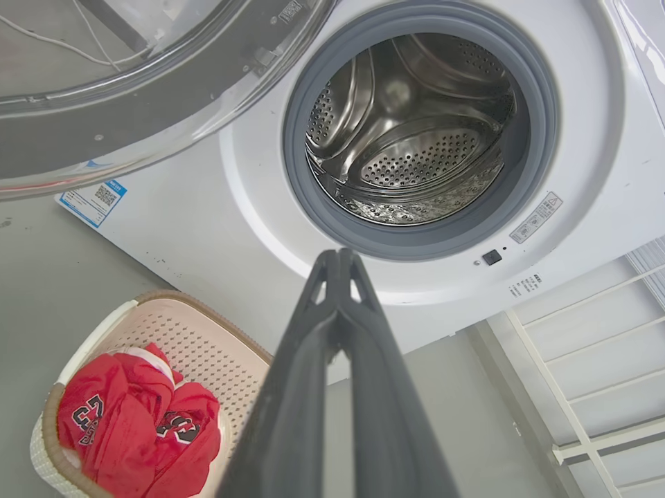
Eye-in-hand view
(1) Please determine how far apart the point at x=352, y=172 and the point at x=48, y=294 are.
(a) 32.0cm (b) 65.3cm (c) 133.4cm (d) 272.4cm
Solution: b
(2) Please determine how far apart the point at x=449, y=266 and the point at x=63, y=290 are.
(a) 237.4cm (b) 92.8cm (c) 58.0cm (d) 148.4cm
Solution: c
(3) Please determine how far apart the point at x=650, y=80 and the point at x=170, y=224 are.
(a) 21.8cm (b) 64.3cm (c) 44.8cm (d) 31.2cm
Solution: b
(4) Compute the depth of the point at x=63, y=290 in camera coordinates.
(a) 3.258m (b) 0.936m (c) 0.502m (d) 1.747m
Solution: c
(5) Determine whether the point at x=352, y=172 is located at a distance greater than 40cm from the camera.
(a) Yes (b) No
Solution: a
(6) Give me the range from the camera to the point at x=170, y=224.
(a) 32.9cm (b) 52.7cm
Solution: b
